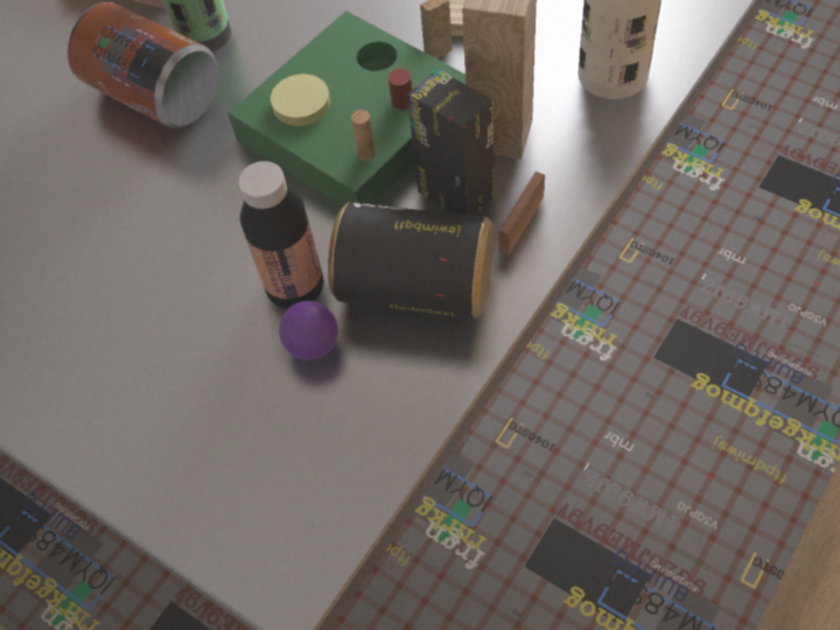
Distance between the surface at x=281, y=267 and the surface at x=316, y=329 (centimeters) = 5
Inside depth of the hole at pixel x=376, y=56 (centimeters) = 2
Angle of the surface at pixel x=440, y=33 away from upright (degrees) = 0
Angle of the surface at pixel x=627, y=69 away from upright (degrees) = 0
